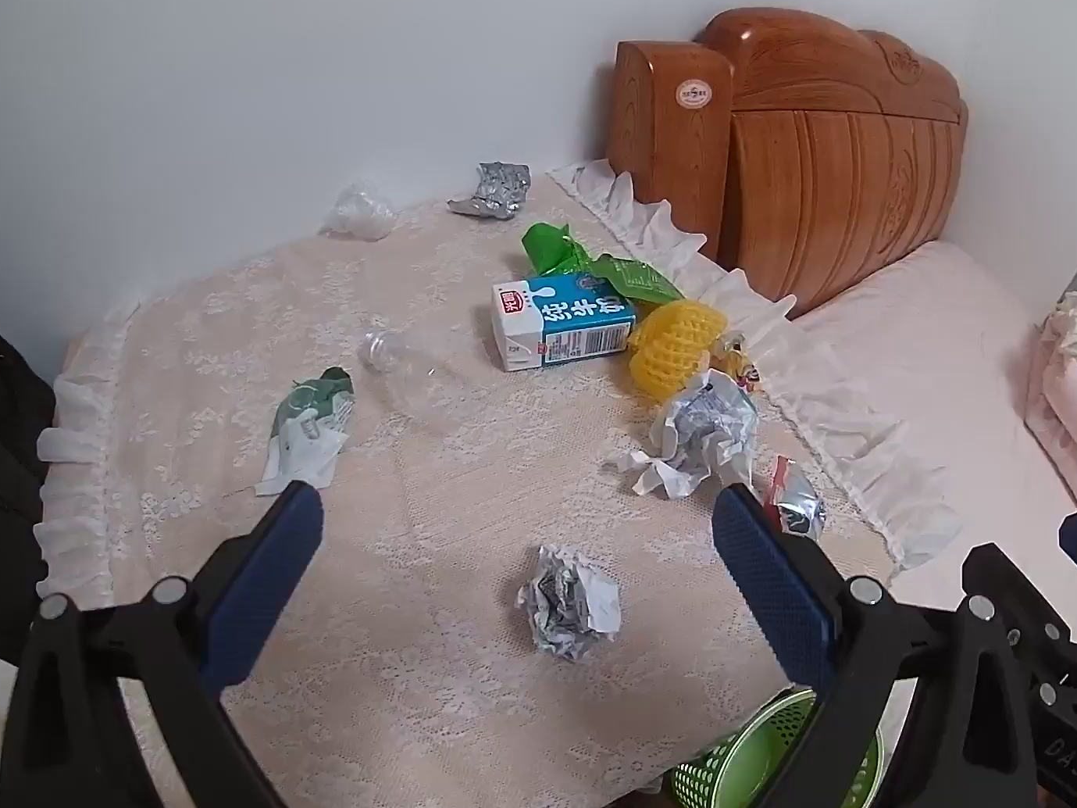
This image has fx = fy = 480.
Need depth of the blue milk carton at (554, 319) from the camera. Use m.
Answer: approximately 0.367 meters
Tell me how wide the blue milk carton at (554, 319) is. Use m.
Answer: approximately 0.073 meters
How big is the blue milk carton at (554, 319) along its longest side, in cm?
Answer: approximately 11.0 centimeters
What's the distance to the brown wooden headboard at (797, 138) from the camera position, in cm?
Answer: approximately 57.5 centimeters
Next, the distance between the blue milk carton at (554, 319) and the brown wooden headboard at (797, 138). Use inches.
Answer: approximately 21.0 inches
